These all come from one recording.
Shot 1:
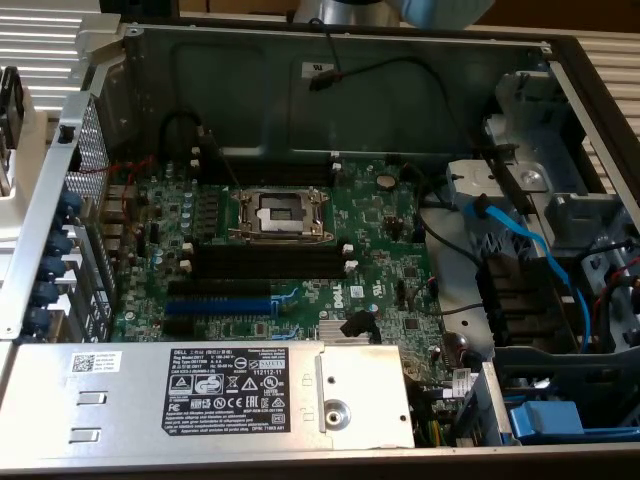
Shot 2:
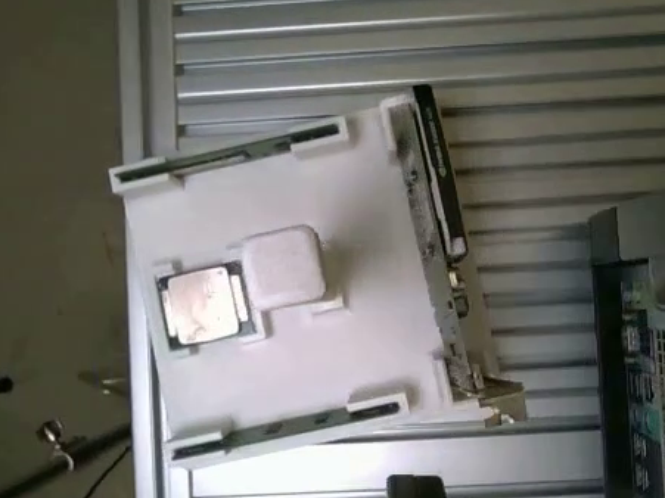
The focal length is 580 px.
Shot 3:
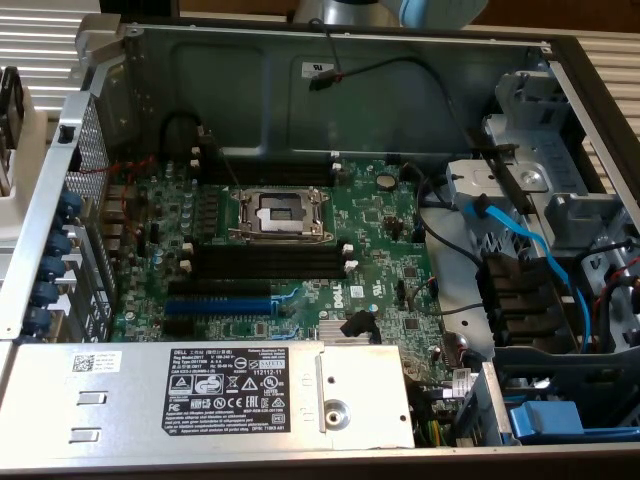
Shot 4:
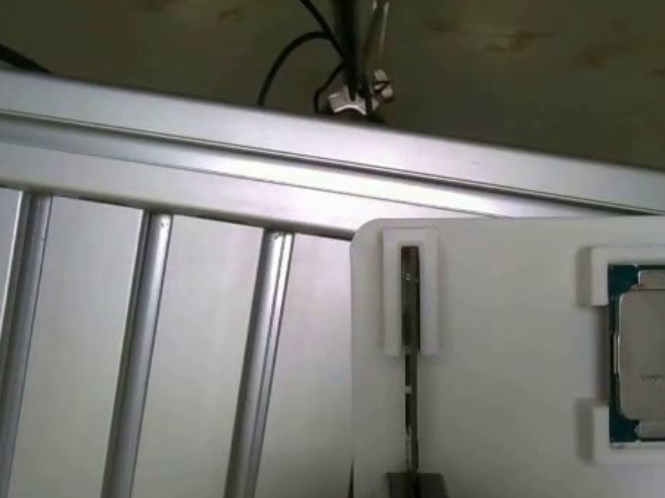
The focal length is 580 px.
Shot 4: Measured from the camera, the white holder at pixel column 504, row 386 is 18cm away.
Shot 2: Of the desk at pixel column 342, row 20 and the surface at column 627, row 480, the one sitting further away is the desk at pixel column 342, row 20.
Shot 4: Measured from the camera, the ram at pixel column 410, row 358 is 17cm away.
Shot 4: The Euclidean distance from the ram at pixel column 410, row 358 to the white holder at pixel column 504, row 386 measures 3cm.
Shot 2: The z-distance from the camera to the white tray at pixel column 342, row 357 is 36cm.
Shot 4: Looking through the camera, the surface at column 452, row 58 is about 106cm away.
